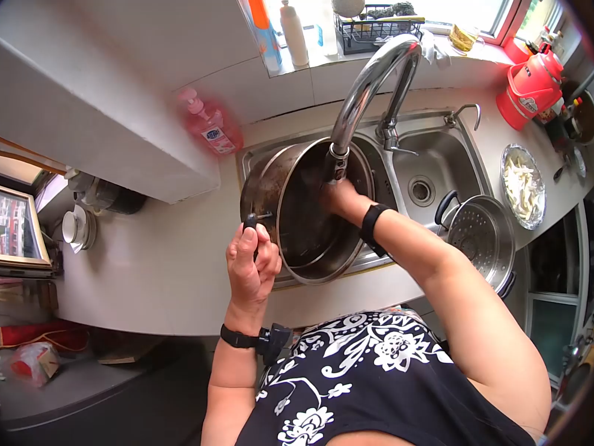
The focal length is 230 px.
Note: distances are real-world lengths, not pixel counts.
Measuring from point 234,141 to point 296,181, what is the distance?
0.226 meters

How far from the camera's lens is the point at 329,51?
17.82 inches

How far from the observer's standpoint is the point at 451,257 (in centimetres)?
25.1

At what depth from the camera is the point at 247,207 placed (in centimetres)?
38.3

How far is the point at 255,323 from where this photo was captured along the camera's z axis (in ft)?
1.066

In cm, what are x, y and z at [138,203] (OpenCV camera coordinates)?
(-48.3, -5.4, 57.9)

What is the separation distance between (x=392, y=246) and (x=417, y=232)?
0.152 feet

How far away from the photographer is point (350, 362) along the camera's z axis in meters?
0.251

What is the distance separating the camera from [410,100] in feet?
1.957

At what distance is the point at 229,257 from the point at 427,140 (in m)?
0.744

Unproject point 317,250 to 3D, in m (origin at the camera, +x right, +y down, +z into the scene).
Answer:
(0.047, 0.063, 0.534)

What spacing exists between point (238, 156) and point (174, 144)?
24.5 cm

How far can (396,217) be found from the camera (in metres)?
0.332

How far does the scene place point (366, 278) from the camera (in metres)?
0.548

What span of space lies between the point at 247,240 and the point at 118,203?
53.0cm

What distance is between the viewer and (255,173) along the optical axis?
1.303ft

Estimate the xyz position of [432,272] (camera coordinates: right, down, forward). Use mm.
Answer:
(188, 69, 272)

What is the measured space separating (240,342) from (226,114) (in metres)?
0.516
